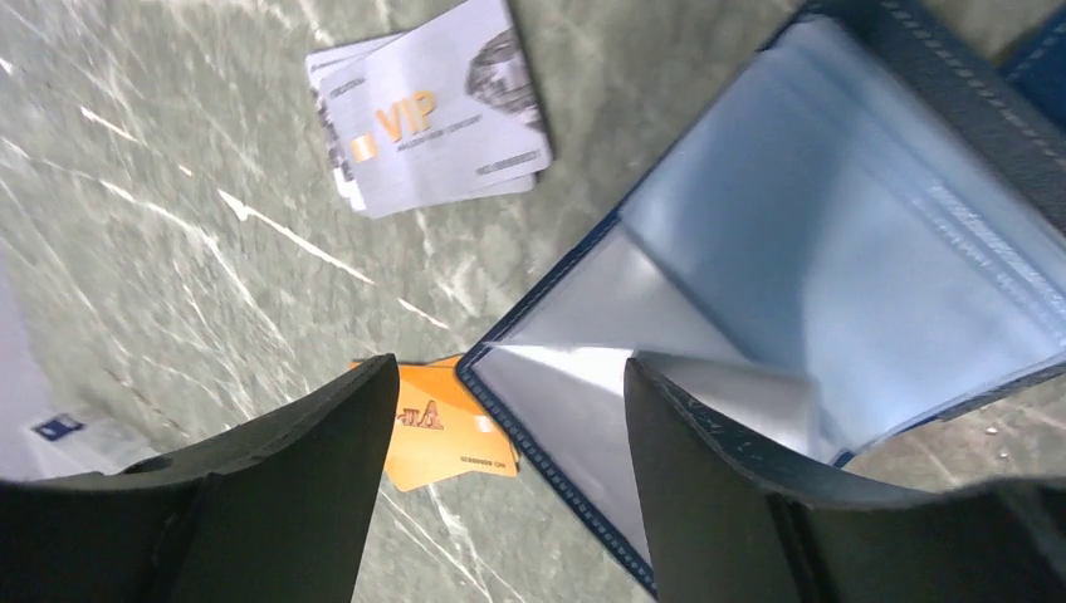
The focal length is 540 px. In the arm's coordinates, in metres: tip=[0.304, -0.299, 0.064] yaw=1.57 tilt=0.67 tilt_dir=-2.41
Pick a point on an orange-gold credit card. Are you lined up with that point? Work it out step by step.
Orange-gold credit card: pixel (449, 442)
Going straight down, the gripper lands at: (584, 304)
Gap right in the picture ≈ -0.065 m
Gap up in the picture ≈ -0.085 m
Picture right, in the arm's axes = (cos(yaw), sin(yaw)) = (cos(1.57), sin(1.57)) = (0.001, 1.000)
Picture up, in the arm's axes = (-sin(yaw), cos(yaw)) = (-1.000, 0.001)
Move = gap right × picture right + gap up × picture up = -0.065 × (0.001, 1.000) + (-0.085) × (-1.000, 0.001) = (0.085, -0.065) m
Target = tip + move = (0.304, -0.299) + (0.085, -0.065) = (0.389, -0.364) m
Distance to move = √(0.085² + (-0.065)²) = 0.107 m
Lined up (within 0.02 m)? 0.107 ≥ 0.02, so no
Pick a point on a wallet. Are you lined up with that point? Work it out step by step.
Wallet: pixel (820, 269)
Going straight down, the gripper lands at: (584, 304)
Gap right in the picture ≈ 0.070 m
Gap up in the picture ≈ 0.031 m
Picture right, in the arm's axes = (cos(yaw), sin(yaw)) = (cos(1.57), sin(1.57)) = (0.001, 1.000)
Picture up, in the arm's axes = (-sin(yaw), cos(yaw)) = (-1.000, 0.001)
Move = gap right × picture right + gap up × picture up = 0.070 × (0.001, 1.000) + 0.031 × (-1.000, 0.001) = (-0.031, 0.070) m
Target = tip + move = (0.304, -0.299) + (-0.031, 0.070) = (0.273, -0.229) m
Distance to move = √((-0.031)² + 0.070²) = 0.077 m
Lined up (within 0.02 m)? 0.077 ≥ 0.02, so no
